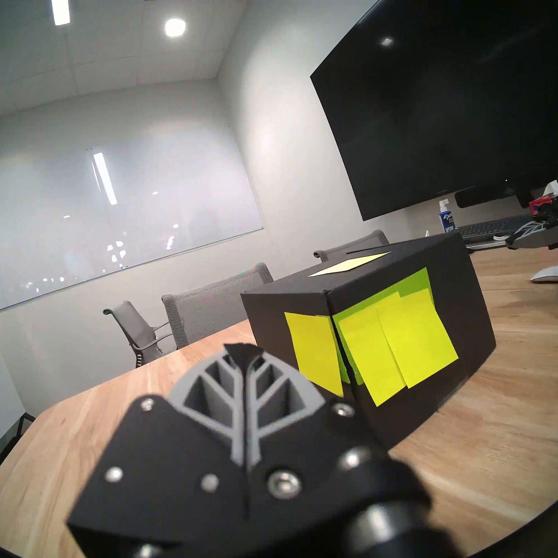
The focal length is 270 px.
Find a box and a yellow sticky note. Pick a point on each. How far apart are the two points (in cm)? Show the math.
Box: pixel (428, 268), depth: about 26.8 cm
Yellow sticky note: pixel (313, 336), depth: about 26.0 cm
Difference in the image plane: about 14.0 cm
Depth difference = 26.8 - 26.0 = 0.8 cm
Distance = sqrt(difference in the image plane^2 + depth difference^2) = sqrt(14.0^2 + 0.8^2) = 14.0 cm
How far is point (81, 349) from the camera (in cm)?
229.0
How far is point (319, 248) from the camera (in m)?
2.234
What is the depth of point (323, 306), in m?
0.232
